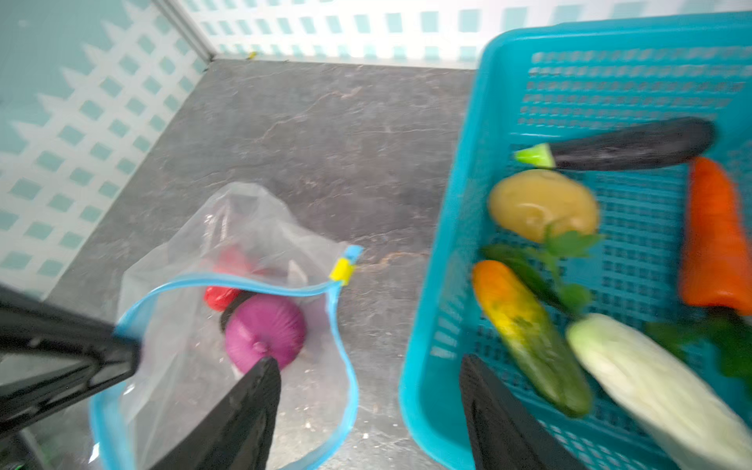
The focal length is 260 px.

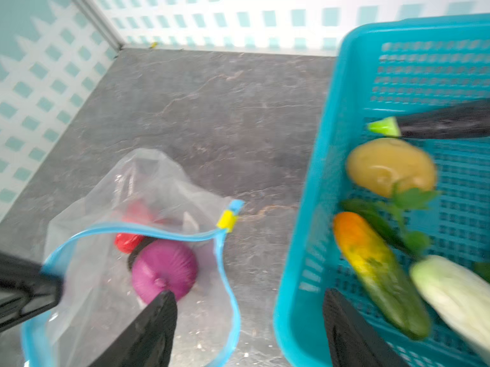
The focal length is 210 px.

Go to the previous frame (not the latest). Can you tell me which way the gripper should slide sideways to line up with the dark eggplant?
right
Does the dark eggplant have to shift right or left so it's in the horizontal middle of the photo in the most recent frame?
left
